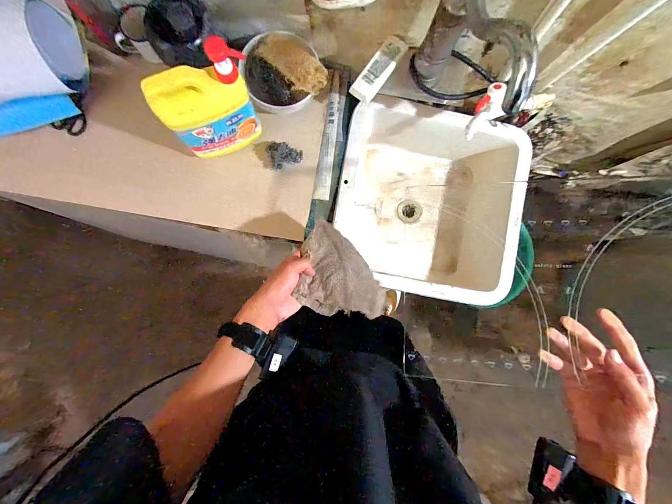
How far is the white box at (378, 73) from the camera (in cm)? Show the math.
Edge pixels: (401, 39), (357, 99)
Physical size ≈ 14.1 cm
Apparent size = √((401 − 357)² + (99 − 39)²) = 74 px
Focal length ≈ 290 px
Depth = focal length × physical size ÷ apparent size = 290 × 14.1 ÷ 74 = 55.3 cm
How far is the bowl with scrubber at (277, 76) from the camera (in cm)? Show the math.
Edge pixels: (240, 69), (327, 69)
Physical size ≈ 17.0 cm
Apparent size = 327 − 240 = 87 px
Depth = focal length × physical size ÷ apparent size = 290 × 17.0 ÷ 87 = 56.7 cm
